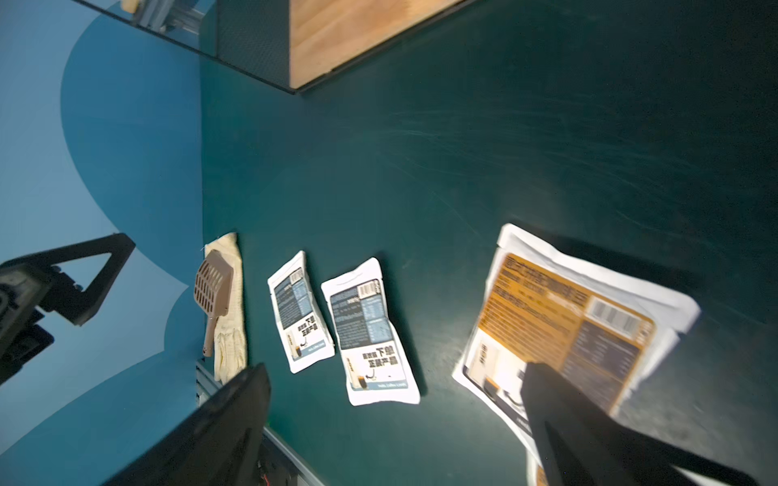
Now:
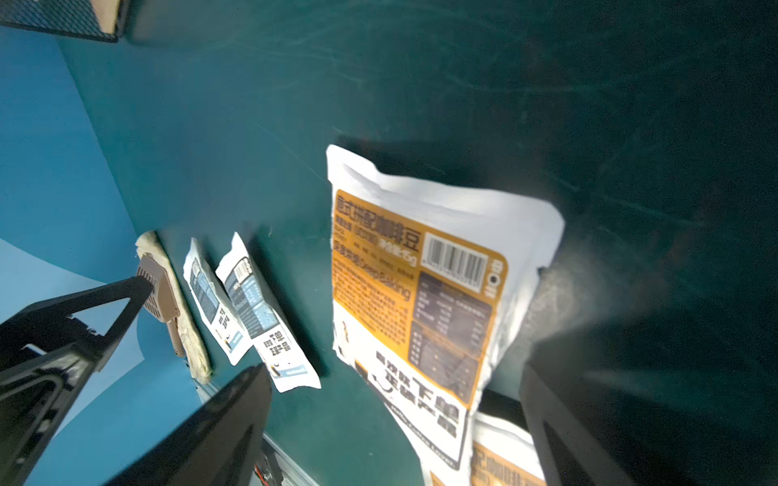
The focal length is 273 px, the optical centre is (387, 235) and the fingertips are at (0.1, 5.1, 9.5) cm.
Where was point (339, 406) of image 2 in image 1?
[430, 422]
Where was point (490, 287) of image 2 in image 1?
[641, 337]
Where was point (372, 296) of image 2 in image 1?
[529, 330]
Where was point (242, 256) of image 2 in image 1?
[373, 277]
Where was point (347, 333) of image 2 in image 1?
[485, 356]
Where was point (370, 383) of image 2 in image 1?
[497, 398]
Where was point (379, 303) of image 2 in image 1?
[536, 335]
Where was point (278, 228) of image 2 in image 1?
[417, 264]
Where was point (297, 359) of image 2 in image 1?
[401, 373]
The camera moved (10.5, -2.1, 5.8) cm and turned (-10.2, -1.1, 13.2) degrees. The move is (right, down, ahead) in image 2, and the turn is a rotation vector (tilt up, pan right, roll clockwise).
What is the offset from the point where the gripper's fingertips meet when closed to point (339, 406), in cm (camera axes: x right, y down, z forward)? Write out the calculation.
Same point in image 1: (430, 422)
Lens distortion: small
Without the rotation = (430, 422) rotated by (10.2, 1.1, -13.2) degrees = (464, 345)
Disparity in x = 464 - 339 = 125 px
Pixels from centre = 464 - 387 = 77 px
Depth = (focal length * move right - pixels from centre * move ahead) / disparity = (273 * 10.5 - 77 * 5.8) / 125 = (2866.5 - 446.6) / 125 = 2419.9 / 125 = 19.4 cm
Right of the camera ≈ -3.4 cm
Down from the camera ≈ 11.4 cm
Offset = (right, down, depth) - fingertips = (-3.4, 11.4, 19.4) - (0.1, 5.1, 9.5) = (-3.5, 6.3, 9.9) cm
Is that point where the fingertips would close? no
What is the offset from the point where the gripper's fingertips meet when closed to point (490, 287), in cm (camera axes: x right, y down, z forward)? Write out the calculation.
Same point in image 1: (641, 337)
Lens distortion: small
Without the rotation = (641, 337) rotated by (10.2, 1.1, -13.2) degrees = (654, 227)
Disparity in x = 654 - 490 = 164 px
Pixels from centre = 654 - 387 = 267 px
Depth = (focal length * move right - pixels from centre * move ahead) / disparity = (273 * 10.5 - 267 * 5.8) / 164 = (2866.5 - 1548.6) / 164 = 1317.9 / 164 = 8.0 cm
Right of the camera = (x - centre x) * depth / focal length = (490 - 387) * 8.0 / 273 = 3.0 cm
Down from the camera = (y - centre y) * depth / focal length = (287 - 235) * 8.0 / 273 = 1.5 cm
Offset = (right, down, depth) - fingertips = (3.0, 1.5, 8.0) - (0.1, 5.1, 9.5) = (2.9, -3.6, -1.5) cm
Is that point where the fingertips would close? no
